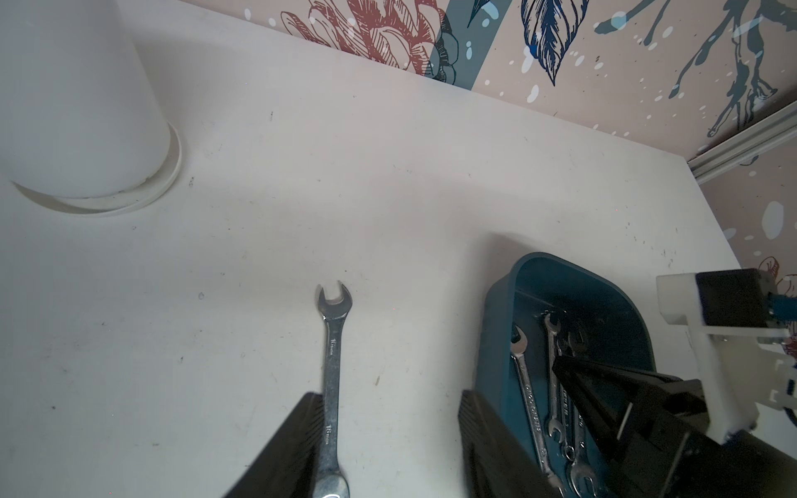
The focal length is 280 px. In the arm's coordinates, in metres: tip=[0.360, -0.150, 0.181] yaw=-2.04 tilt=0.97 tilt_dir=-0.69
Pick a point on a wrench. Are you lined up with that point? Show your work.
Wrench: pixel (330, 481)
Where the gripper would land if lowered straight down: (335, 396)
Gap right in the picture ≈ 0.002 m
Gap up in the picture ≈ -0.055 m
Picture right, in the arm's axes = (cos(yaw), sin(yaw)) = (cos(-2.04), sin(-2.04)) = (-0.452, -0.892)
Picture up, in the arm's axes = (-sin(yaw), cos(yaw)) = (0.892, -0.452)
Move = gap right × picture right + gap up × picture up = 0.002 × (-0.452, -0.892) + (-0.055) × (0.892, -0.452) = (-0.050, 0.023) m
New position = tip + move = (0.360, -0.150) + (-0.050, 0.023) = (0.310, -0.127) m
Distance to move = √((-0.050)² + 0.023²) = 0.055 m
Lined up (within 0.02 m)? 0.055 ≥ 0.02, so no
